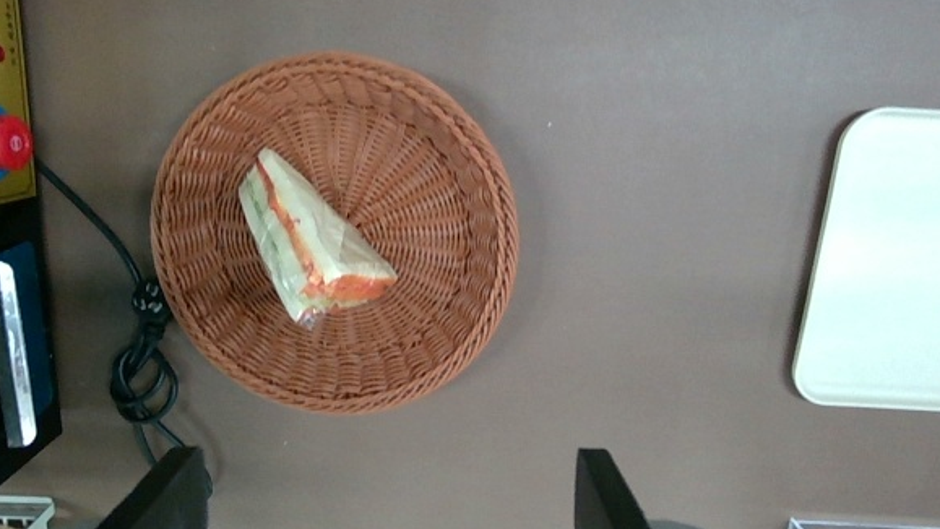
<question>Hey, how wide's the basket at column 379, row 138?
1) 29.2 cm
2) 13.4 cm
3) 63.3 cm
4) 6.2 cm</question>
<answer>1</answer>
<question>So how far away from us is the basket at column 379, row 138 in this picture?
1) 51.9 cm
2) 74.9 cm
3) 108.1 cm</question>
<answer>1</answer>
